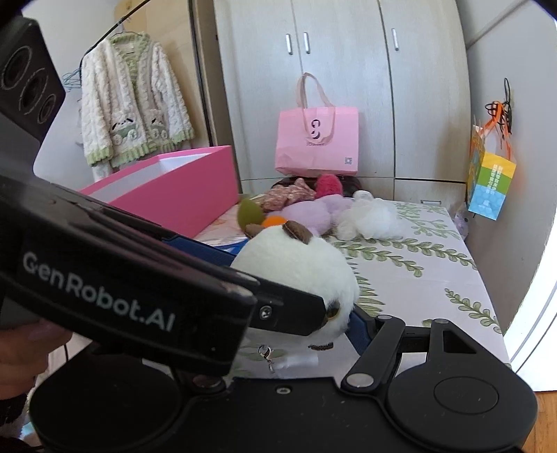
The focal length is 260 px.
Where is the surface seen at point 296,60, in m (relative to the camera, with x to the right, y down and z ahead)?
(0.058, -0.752, 0.846)

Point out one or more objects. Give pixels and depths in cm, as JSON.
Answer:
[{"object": "open pink box", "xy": [174, 188], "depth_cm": 32.7}]

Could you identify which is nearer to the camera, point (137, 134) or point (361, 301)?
point (361, 301)

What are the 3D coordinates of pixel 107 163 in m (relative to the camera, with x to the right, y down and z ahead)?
(-0.759, -0.364, 0.896)

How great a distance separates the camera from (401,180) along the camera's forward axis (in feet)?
3.259

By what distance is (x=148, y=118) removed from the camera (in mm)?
976

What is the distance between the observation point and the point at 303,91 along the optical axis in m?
0.913

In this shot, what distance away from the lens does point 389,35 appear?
68.5 centimetres

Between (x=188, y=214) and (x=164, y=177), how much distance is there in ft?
0.233

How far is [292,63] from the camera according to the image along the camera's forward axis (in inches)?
33.69

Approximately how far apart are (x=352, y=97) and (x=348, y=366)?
1.002 meters

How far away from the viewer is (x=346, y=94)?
2.864 ft

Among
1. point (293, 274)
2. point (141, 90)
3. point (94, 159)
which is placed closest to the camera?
point (293, 274)

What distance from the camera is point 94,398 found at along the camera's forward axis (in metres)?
0.040

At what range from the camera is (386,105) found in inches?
33.44

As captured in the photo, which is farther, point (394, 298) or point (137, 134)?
point (137, 134)

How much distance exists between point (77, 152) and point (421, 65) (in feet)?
6.103

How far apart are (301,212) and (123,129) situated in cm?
99.8
